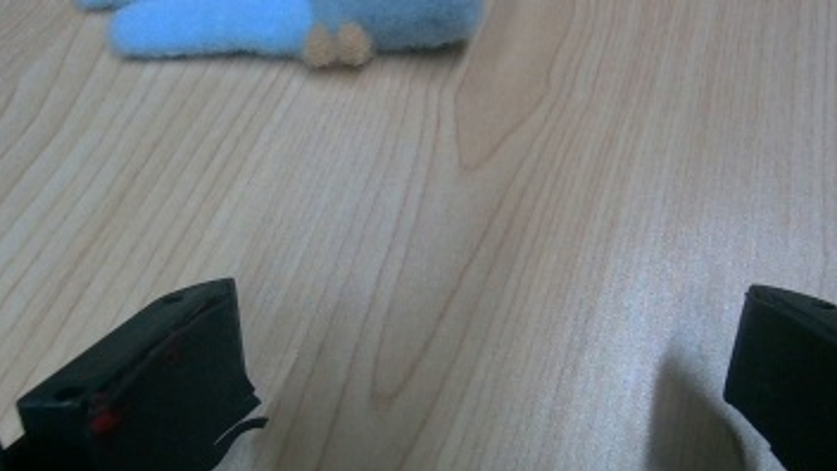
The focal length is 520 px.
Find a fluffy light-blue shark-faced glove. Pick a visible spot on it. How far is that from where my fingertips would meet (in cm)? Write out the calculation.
Where the fingertips would meet: at (481, 320), depth ~ 11.4 cm
Fluffy light-blue shark-faced glove: at (326, 32), depth ~ 13.5 cm
Forward = object depth - fingertip depth = 13.5 - 11.4 = 2.1 cm
Right of the fingertips ~ -3.9 cm
Down from the fingertips ~ -7.4 cm
Distance = sqrt(forward**2 + right**2 + down**2) = sqrt(2.1**2 + (-3.9)**2 + (-7.4)**2) = 8.6 cm
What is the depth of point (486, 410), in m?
0.10
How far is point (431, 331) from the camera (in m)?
0.11
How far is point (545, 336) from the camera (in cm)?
10.7
